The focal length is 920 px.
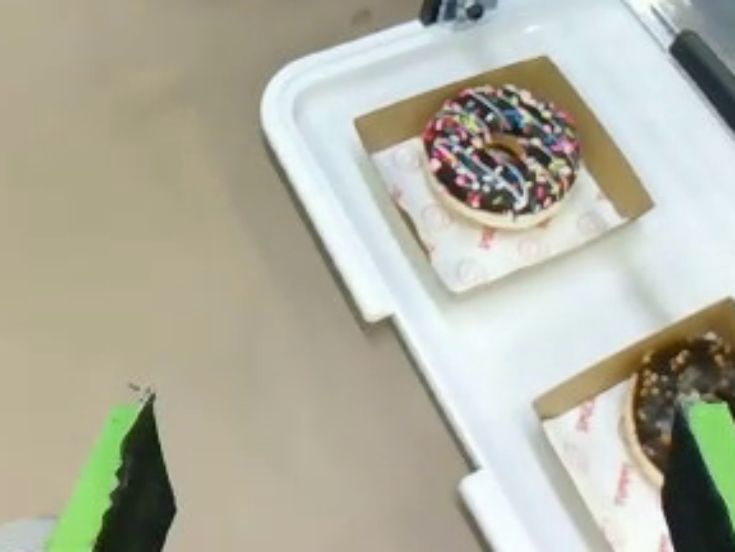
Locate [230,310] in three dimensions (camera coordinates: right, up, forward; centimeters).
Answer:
(-7.7, -2.0, 52.2)

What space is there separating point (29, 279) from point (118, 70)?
0.523 ft

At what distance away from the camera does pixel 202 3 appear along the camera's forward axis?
622 millimetres

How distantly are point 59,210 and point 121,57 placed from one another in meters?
0.123

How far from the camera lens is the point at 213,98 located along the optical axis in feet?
1.922

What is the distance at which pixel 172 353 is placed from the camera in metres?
0.508

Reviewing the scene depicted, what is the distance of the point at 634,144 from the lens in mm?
587

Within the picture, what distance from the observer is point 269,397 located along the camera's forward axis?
500 mm

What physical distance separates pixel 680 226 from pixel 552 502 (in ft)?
0.657

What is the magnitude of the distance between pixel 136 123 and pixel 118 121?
1.2cm

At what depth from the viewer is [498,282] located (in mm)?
534

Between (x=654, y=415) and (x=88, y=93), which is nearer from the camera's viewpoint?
(x=654, y=415)

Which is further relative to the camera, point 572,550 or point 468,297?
point 468,297

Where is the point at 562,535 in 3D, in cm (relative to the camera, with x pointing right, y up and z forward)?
(10.0, -13.6, 46.2)

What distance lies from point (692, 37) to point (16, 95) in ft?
1.400

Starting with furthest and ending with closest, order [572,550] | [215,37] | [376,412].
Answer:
[215,37], [376,412], [572,550]

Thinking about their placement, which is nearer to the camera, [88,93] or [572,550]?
[572,550]

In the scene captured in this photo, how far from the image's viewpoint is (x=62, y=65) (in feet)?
1.942

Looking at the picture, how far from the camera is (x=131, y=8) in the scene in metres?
0.616

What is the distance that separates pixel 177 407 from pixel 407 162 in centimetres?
20.2

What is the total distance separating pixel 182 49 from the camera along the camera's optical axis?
1.977 feet

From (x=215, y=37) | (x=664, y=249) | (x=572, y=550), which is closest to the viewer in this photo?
(x=572, y=550)

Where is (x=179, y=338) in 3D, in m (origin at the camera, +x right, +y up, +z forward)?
(-0.105, -0.036, 0.512)
